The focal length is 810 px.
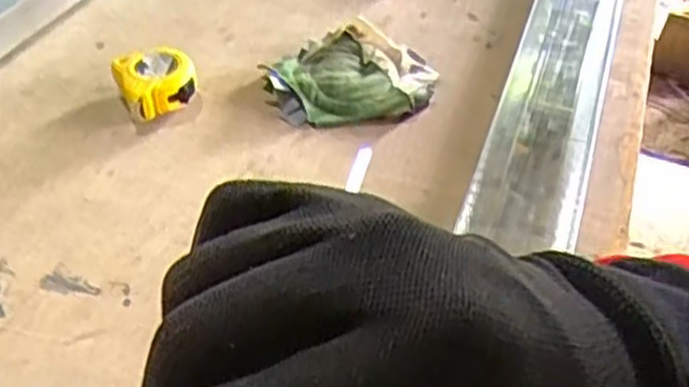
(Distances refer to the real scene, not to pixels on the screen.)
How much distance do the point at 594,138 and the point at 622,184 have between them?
0.201 ft

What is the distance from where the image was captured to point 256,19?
1014mm

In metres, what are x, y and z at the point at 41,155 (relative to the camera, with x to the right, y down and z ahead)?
(-0.304, -0.039, 0.814)

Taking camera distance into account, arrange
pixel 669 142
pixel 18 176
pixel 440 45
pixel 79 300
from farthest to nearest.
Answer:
pixel 669 142 > pixel 440 45 > pixel 18 176 > pixel 79 300

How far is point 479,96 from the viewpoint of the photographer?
93.9 centimetres

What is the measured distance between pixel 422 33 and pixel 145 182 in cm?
40.0

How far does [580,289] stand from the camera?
0.208 metres

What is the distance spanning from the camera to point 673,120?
8.017 ft

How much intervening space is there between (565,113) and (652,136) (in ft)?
5.462

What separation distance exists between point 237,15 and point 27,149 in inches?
12.75

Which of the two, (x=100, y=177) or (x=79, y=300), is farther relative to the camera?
(x=100, y=177)

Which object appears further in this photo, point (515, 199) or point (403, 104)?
point (403, 104)

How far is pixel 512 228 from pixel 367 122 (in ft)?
0.770

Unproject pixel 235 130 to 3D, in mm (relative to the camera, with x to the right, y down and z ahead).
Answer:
(-116, -66, 857)

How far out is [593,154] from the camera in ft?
2.708

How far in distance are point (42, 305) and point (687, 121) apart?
2219 mm

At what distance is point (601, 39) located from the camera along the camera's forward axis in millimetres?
976

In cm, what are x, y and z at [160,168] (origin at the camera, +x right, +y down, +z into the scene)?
(-18.4, -2.5, 80.7)

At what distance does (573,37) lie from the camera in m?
0.948

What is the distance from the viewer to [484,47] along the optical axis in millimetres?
1010

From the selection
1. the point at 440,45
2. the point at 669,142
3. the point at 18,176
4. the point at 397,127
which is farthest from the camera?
the point at 669,142

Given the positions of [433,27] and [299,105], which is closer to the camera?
[299,105]

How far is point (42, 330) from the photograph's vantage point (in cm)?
65.6
